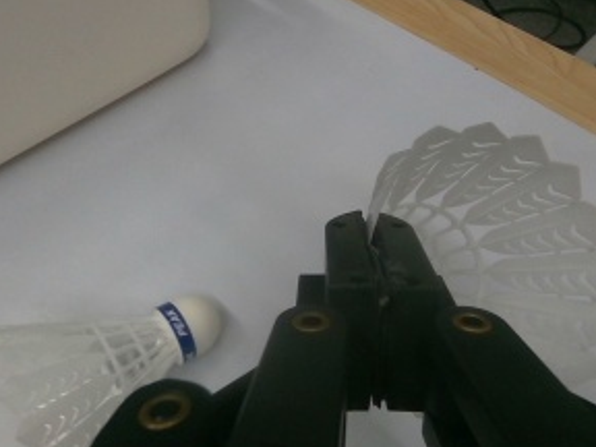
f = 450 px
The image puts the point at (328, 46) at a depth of 12.3 inches.
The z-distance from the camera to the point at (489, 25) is 14.2 inches.
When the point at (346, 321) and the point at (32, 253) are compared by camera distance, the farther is the point at (32, 253).
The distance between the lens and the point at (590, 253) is 5.6 inches.
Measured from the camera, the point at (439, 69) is 11.9 inches away.
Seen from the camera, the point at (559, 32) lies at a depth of 52.2 inches.
